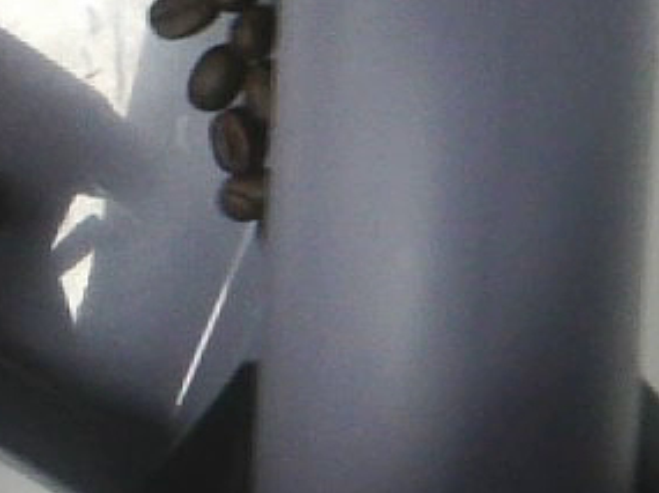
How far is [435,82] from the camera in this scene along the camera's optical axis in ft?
0.265

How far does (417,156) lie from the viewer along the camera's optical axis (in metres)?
0.082

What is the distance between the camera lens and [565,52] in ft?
0.267

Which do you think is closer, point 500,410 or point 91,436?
point 500,410

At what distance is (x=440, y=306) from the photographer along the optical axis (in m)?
0.082

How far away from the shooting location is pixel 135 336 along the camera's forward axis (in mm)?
182

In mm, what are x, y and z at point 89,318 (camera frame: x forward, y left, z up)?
(182, 36, -11)

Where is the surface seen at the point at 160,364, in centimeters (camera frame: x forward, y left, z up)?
(18.3, 2.6, -1.8)

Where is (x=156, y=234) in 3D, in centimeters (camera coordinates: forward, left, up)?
(17.8, 2.6, 0.2)

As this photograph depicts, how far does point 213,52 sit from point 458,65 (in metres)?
0.095

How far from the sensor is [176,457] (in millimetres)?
98

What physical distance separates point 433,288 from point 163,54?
10.0cm

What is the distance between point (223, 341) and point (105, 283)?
0.065 ft

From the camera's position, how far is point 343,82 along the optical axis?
0.083 m

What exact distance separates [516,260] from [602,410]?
0.048 ft

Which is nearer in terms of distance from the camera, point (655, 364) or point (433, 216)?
point (433, 216)

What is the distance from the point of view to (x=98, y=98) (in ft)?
0.572

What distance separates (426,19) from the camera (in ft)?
0.263

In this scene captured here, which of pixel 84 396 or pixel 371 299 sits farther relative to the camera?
pixel 84 396
